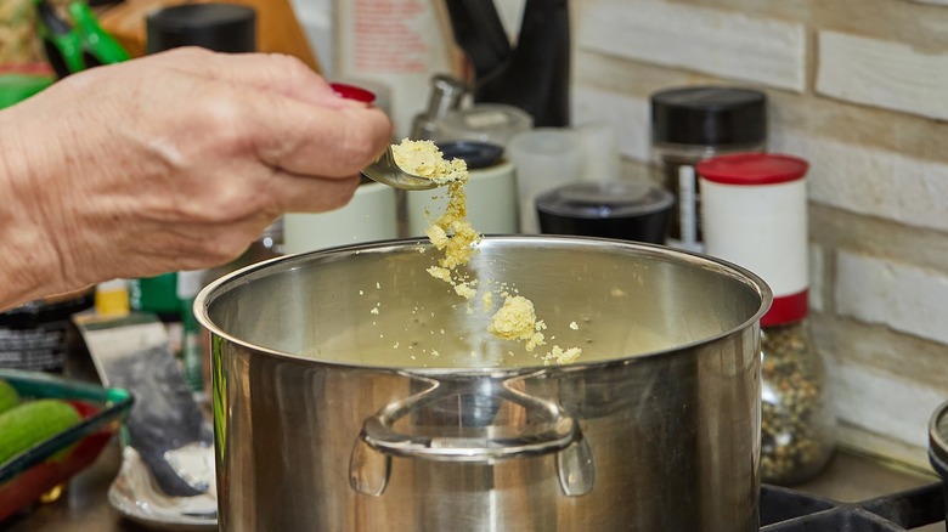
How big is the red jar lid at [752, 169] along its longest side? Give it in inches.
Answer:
Estimated 2.4 inches.
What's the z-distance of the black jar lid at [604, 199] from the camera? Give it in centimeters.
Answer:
122.5 centimeters or so.
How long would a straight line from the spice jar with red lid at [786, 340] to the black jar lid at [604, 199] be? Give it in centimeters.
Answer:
12.6 centimeters or so.
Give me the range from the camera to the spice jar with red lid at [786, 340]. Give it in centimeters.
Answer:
It's roughly 119.7 centimeters from the lens.
